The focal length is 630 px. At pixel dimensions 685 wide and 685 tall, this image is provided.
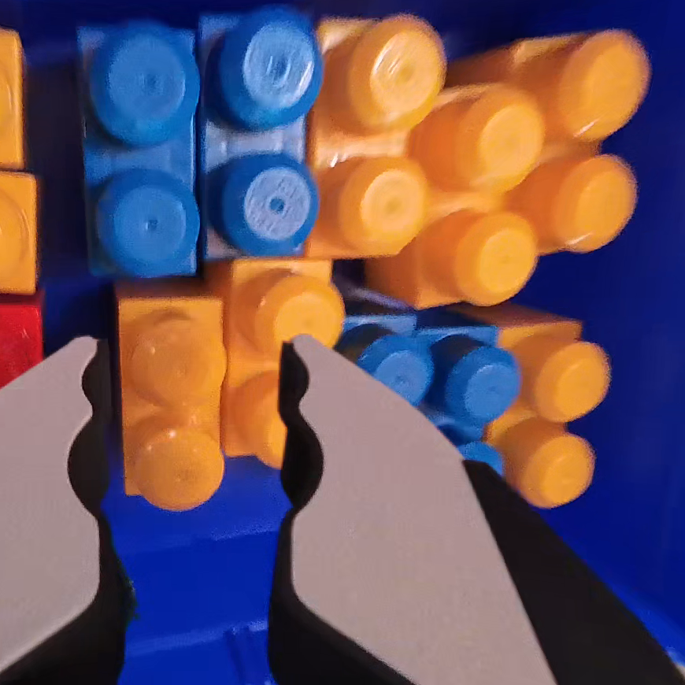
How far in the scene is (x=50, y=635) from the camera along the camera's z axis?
60 millimetres

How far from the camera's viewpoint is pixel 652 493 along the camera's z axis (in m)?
0.236

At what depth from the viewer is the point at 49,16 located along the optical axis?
0.163 meters

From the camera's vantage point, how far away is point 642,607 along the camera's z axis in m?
0.240
